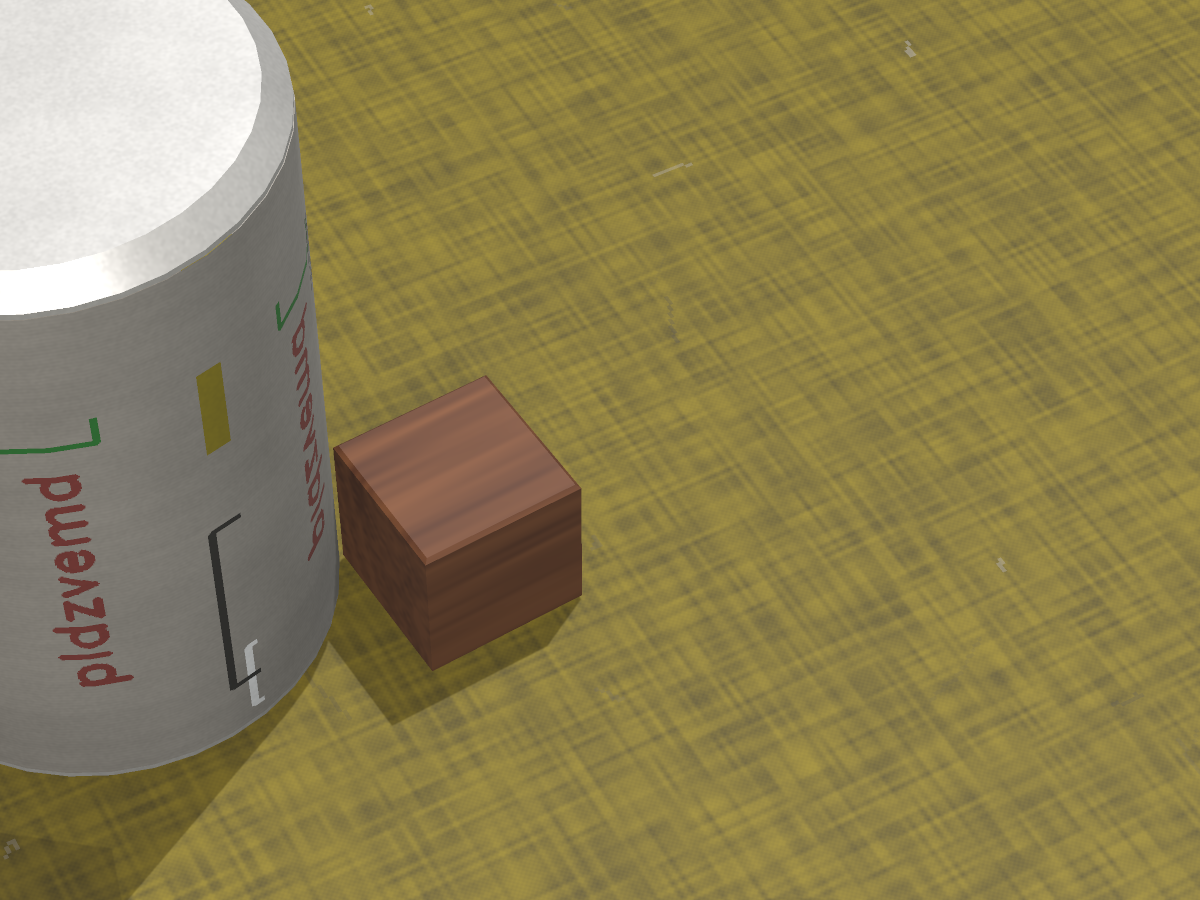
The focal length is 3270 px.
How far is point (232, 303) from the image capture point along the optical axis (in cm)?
43.6

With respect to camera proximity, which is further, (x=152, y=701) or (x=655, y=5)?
(x=655, y=5)

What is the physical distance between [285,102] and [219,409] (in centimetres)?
4.3

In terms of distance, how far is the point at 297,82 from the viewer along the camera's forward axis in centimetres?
60.0

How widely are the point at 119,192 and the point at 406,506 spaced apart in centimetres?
9.0

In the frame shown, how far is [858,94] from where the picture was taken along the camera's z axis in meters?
0.60

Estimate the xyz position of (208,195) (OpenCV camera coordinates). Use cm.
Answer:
(-5.1, -3.3, 42.6)

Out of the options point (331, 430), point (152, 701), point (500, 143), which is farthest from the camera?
point (500, 143)

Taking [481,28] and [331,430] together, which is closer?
[331,430]

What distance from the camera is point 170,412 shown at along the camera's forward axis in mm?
440

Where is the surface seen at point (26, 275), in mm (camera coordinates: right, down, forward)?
(-73, -22, 417)

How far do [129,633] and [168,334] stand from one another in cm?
5.9

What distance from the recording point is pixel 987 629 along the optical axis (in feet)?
1.70

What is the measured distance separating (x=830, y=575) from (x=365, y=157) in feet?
0.41

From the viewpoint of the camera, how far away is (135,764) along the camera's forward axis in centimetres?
49.3

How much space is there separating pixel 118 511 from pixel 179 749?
0.06 metres

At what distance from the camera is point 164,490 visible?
1.478ft

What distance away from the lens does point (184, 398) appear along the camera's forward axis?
0.44m

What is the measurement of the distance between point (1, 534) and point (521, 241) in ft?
0.49

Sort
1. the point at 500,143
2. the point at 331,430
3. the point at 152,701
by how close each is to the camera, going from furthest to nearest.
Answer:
the point at 500,143 > the point at 331,430 > the point at 152,701

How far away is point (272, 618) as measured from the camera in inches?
19.22

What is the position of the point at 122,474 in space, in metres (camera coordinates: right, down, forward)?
(-0.065, 0.003, 0.444)
